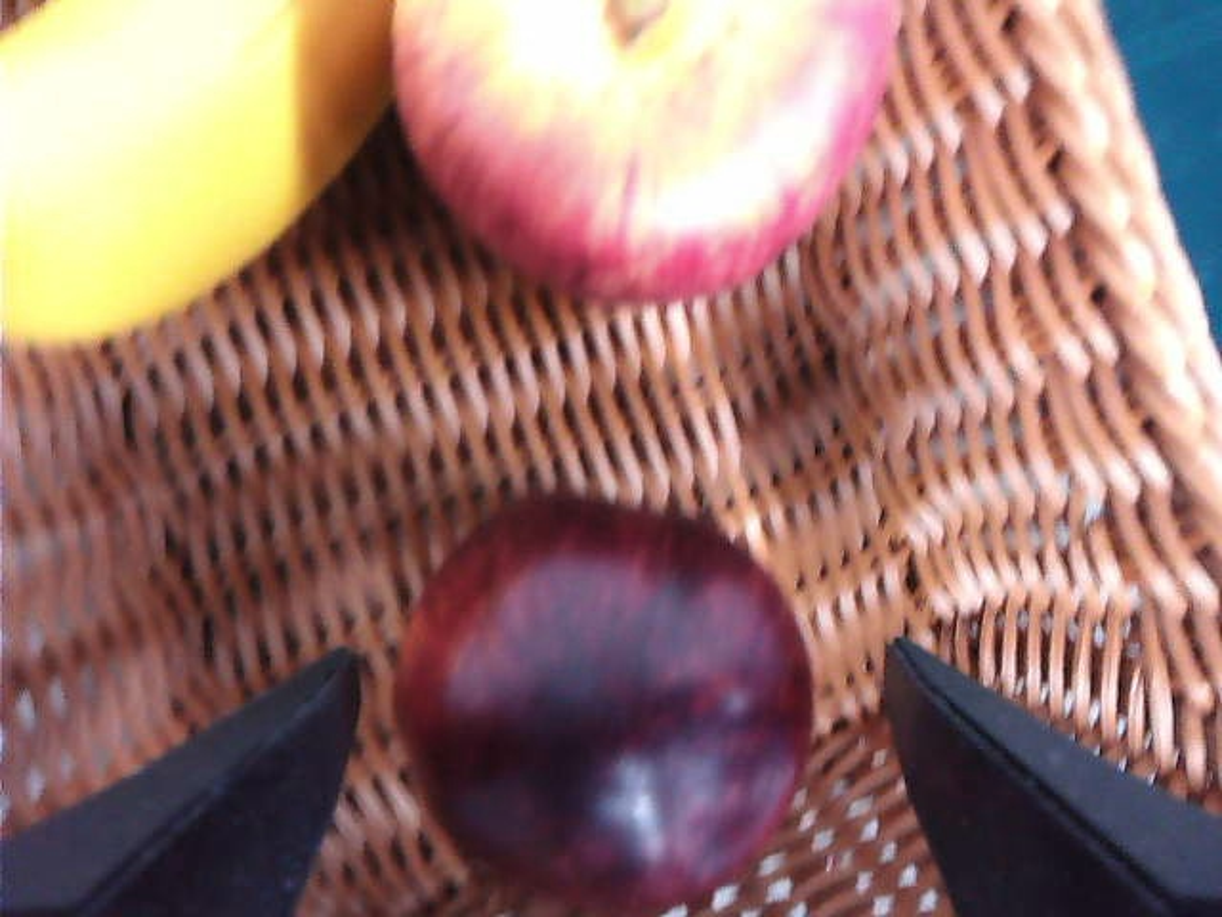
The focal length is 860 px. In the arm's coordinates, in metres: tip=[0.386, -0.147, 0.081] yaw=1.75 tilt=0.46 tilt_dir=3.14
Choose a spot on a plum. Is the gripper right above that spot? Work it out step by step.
Plum: at (608, 703)
Going straight down, the gripper lands at: (632, 668)
Gap right in the image: about -0.005 m
Gap up in the image: about -0.002 m
Image right, in the arm's axes = (cos(yaw), sin(yaw)) = (cos(1.75), sin(1.75)) = (-0.178, 0.984)
Image up, in the arm's axes = (-sin(yaw), cos(yaw)) = (-0.984, -0.178)
Move = gap right * image right + gap up * image up = -0.005 * (-0.178, 0.984) + (-0.002) * (-0.984, -0.178) = (0.003, -0.005) m
New position = tip + move = (0.386, -0.147) + (0.003, -0.005) = (0.389, -0.152) m
Length of the move = sqrt(0.003^2 + (-0.005)^2) = 0.006 m
Lined up (within 0.02 m)? 0.006 < 0.02, so yes
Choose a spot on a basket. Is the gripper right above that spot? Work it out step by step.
Basket: at (993, 440)
Going straight down, the gripper lands at: (632, 668)
Gap right in the image: about 0.063 m
Gap up in the image: about 0.034 m
Image right, in the arm's axes = (cos(yaw), sin(yaw)) = (cos(1.75), sin(1.75)) = (-0.178, 0.984)
Image up, in the arm's axes = (-sin(yaw), cos(yaw)) = (-0.984, -0.178)
Move = gap right * image right + gap up * image up = 0.063 * (-0.178, 0.984) + 0.034 * (-0.984, -0.178) = (-0.045, 0.056) m
New position = tip + move = (0.386, -0.147) + (-0.045, 0.056) = (0.341, -0.091) m
Length of the move = sqrt((-0.045)^2 + 0.056^2) = 0.072 m
Lined up (within 0.02 m)? 0.072 >= 0.02, so no
